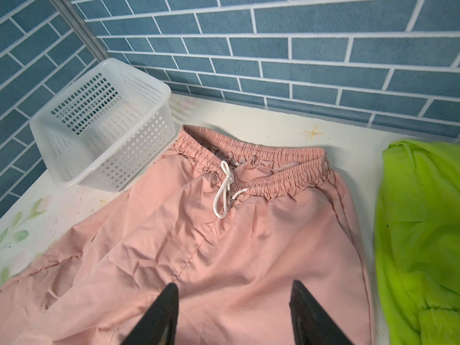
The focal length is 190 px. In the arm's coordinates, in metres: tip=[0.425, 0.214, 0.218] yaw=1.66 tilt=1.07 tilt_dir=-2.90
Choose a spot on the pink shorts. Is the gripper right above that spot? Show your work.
Pink shorts: at (157, 239)
Spot straight below the gripper: (268, 307)
Error right in the picture ≈ -0.164 m
Error up in the picture ≈ 0.089 m
Picture right, in the arm's axes = (cos(yaw), sin(yaw)) = (cos(1.66), sin(1.66)) = (-0.089, 0.996)
Picture up, in the arm's axes = (-sin(yaw), cos(yaw)) = (-0.996, -0.089)
Move = error right * picture right + error up * picture up = -0.164 * (-0.089, 0.996) + 0.089 * (-0.996, -0.089) = (-0.074, -0.171) m
Target = tip + move = (0.425, 0.214) + (-0.074, -0.171) = (0.351, 0.043) m
Length of the move = sqrt((-0.074)^2 + (-0.171)^2) = 0.186 m
Lined up (within 0.02 m)? 0.186 >= 0.02, so no
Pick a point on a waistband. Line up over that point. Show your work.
Waistband: at (207, 146)
Spot straight below the gripper: (268, 307)
Error right in the picture ≈ -0.095 m
Error up in the picture ≈ 0.272 m
Picture right, in the arm's axes = (cos(yaw), sin(yaw)) = (cos(1.66), sin(1.66)) = (-0.089, 0.996)
Picture up, in the arm's axes = (-sin(yaw), cos(yaw)) = (-0.996, -0.089)
Move = error right * picture right + error up * picture up = -0.095 * (-0.089, 0.996) + 0.272 * (-0.996, -0.089) = (-0.262, -0.119) m
Target = tip + move = (0.425, 0.214) + (-0.262, -0.119) = (0.163, 0.095) m
Length of the move = sqrt((-0.262)^2 + (-0.119)^2) = 0.288 m
Lined up before the move (within 0.02 m)? 0.288 >= 0.02, so no
